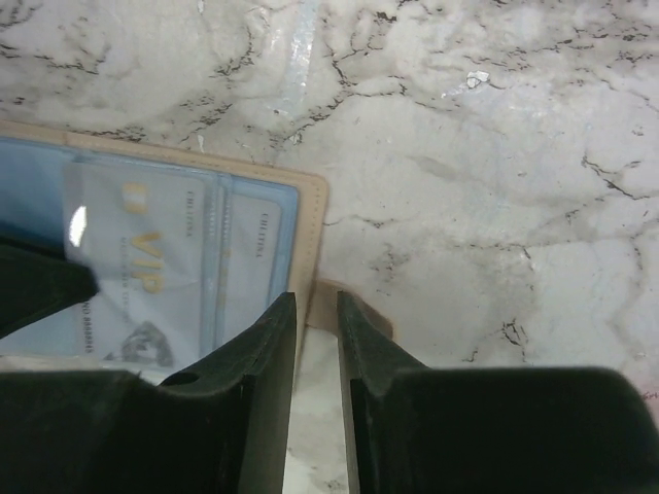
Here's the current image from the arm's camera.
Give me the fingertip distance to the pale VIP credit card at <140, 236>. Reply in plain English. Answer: I'd put it at 76 mm.
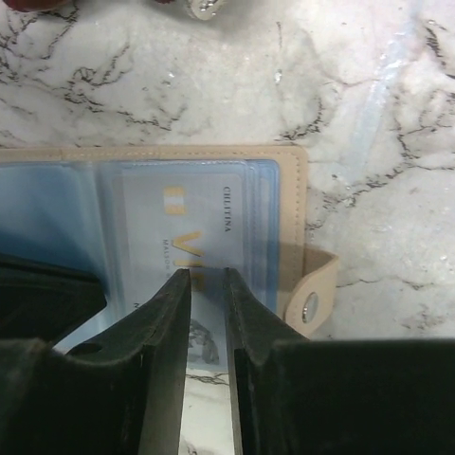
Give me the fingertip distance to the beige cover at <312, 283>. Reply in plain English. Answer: I'd put it at 46 mm.
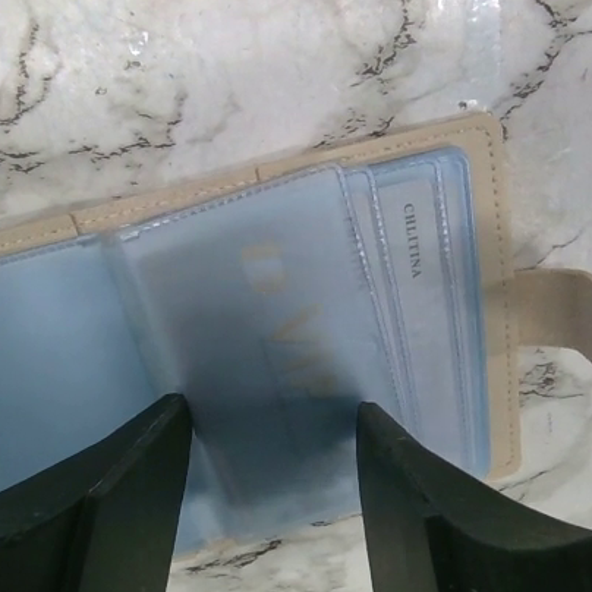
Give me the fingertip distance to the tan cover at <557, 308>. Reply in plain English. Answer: I'd put it at 81 mm.
